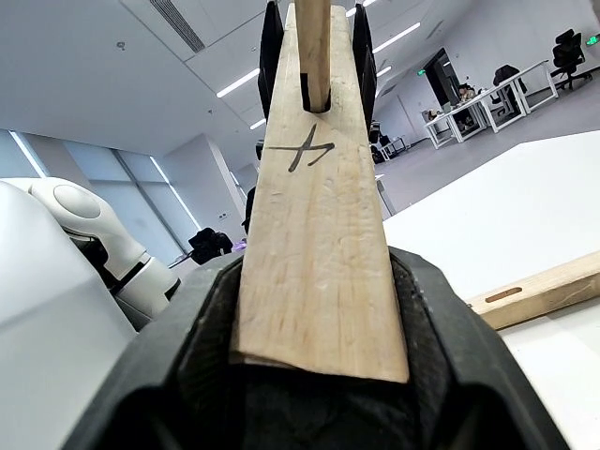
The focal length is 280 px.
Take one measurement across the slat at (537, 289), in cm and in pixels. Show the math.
Actual size ≈ 3.7 cm
Edge pixels: (532, 275), (546, 313)
Apparent size = √((546 − 532)² + (313 − 275)²) = 40 px
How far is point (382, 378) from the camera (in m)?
0.064
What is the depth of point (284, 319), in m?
0.075
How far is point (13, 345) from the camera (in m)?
0.154
